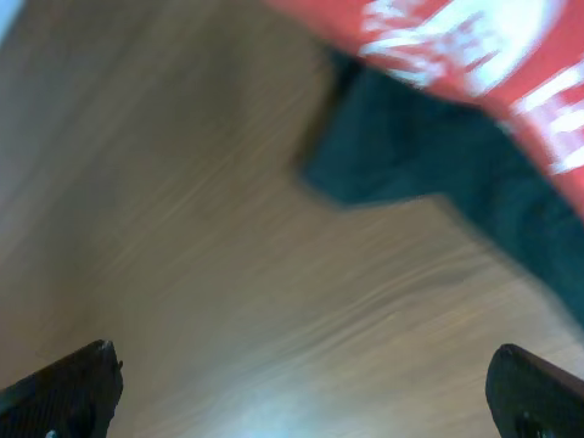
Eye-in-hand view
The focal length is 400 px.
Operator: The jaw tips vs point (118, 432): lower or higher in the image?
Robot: higher
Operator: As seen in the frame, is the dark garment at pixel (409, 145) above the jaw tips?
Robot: yes
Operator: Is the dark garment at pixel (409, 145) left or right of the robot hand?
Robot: right
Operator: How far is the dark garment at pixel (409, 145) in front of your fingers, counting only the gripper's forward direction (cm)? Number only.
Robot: 19.4
